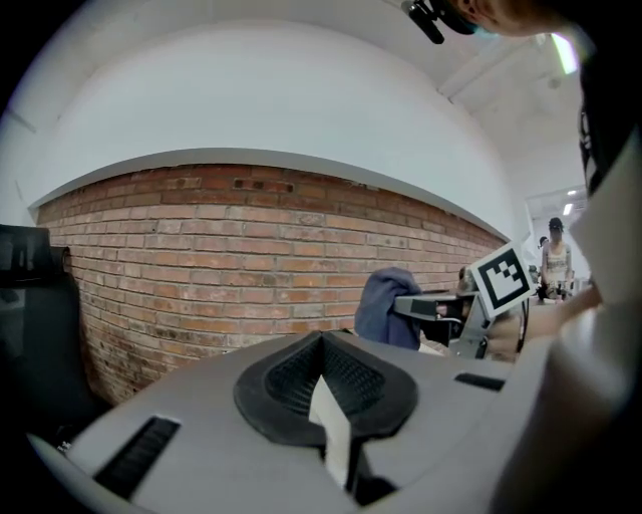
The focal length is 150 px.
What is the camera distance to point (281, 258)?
533mm

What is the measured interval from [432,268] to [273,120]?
101.0cm

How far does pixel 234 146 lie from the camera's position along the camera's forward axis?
14.21 inches

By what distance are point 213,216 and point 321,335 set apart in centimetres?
57.4

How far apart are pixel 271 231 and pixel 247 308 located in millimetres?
292

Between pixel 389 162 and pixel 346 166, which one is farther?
pixel 389 162

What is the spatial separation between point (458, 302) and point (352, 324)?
501 millimetres

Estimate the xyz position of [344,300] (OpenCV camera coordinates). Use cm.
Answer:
(9.7, 17.6, 59.2)

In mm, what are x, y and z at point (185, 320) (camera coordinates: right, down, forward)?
(-504, 237, 427)

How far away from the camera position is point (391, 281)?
216mm

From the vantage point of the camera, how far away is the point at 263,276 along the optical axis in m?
0.51

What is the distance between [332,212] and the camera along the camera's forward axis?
58.9cm

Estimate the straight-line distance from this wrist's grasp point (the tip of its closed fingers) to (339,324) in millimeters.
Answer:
527

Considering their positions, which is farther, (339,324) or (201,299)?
(339,324)

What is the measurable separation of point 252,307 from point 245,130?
0.60 meters

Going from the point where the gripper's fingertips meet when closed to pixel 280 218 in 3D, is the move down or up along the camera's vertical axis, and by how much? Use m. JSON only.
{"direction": "up", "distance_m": 0.196}

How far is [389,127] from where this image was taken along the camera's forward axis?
52.3 centimetres

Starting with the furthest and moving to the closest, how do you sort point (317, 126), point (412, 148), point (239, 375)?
1. point (412, 148)
2. point (317, 126)
3. point (239, 375)

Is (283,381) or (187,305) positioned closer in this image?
(283,381)

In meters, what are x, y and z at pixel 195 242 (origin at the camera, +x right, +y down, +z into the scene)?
(-0.450, -0.053, 0.451)

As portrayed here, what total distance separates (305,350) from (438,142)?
1180mm

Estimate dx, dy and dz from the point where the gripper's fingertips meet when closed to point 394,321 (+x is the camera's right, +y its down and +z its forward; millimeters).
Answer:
(105, 46, 98)

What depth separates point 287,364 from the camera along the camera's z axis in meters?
0.07

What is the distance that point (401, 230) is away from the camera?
2.235 ft

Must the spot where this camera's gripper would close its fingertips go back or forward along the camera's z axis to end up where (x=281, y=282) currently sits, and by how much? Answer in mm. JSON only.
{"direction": "forward", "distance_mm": 420}

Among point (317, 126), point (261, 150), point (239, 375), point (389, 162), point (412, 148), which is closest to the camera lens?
point (239, 375)

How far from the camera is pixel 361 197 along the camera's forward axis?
24.63 inches
